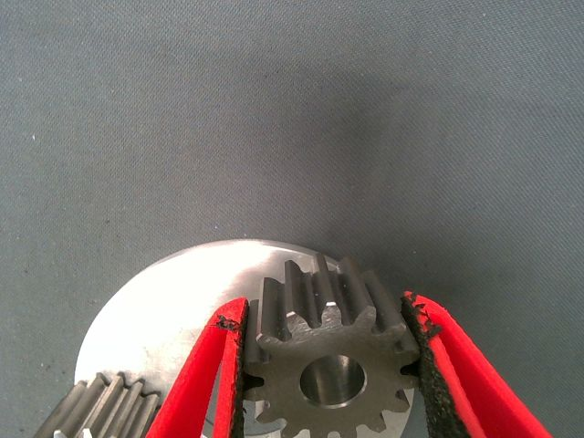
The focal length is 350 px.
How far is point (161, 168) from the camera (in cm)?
12.8
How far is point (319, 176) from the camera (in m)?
0.133
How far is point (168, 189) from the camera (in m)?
0.130
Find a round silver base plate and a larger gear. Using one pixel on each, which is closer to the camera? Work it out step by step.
Round silver base plate: pixel (142, 335), depth ~ 13.7 cm
Larger gear: pixel (331, 344), depth ~ 7.6 cm
Comparison: 7.6 < 13.7
Answer: larger gear
